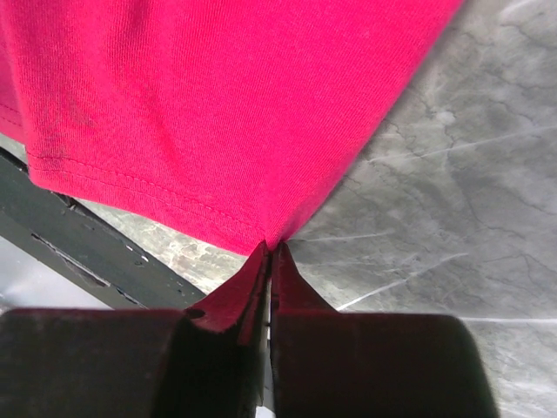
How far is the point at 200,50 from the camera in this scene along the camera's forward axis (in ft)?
0.32

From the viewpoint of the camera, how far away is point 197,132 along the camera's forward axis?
0.12 metres

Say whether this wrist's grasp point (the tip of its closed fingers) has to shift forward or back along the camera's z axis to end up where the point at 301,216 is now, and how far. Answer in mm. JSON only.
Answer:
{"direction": "back", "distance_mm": 24}

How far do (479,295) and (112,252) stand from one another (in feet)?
0.68

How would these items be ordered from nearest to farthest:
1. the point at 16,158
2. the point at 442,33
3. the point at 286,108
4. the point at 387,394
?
the point at 387,394, the point at 442,33, the point at 286,108, the point at 16,158

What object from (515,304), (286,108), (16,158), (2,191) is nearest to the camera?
(286,108)

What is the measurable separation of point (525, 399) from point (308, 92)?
6.90 inches

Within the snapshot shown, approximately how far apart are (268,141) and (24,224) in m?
0.21

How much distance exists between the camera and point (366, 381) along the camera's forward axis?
3.0 centimetres

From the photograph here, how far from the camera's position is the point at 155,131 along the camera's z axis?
0.12m

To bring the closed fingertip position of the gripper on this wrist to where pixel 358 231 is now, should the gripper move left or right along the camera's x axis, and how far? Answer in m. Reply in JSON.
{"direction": "right", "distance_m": 0.032}

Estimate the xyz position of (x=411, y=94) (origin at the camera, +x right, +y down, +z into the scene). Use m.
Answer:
(0.032, -0.029, 0.086)

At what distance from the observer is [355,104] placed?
9.0cm

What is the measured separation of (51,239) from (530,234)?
0.883 ft

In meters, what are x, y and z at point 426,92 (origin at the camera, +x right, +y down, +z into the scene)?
(0.035, -0.028, 0.085)

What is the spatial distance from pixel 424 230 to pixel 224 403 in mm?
85

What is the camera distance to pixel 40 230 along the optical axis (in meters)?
0.23

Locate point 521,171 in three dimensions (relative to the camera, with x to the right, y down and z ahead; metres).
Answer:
(0.062, -0.009, 0.089)

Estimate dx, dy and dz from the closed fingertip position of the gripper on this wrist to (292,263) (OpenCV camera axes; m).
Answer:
(0.008, 0.001, -0.033)

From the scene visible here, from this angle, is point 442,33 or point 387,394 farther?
point 442,33

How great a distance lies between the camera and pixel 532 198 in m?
0.09

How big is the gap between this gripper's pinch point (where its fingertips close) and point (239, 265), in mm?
33

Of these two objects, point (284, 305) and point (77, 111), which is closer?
point (284, 305)

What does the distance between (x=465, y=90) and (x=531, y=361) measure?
0.12 meters

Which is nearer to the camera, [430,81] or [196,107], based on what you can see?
[430,81]

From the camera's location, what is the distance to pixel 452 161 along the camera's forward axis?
0.09m

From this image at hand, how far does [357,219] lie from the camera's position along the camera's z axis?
0.402ft
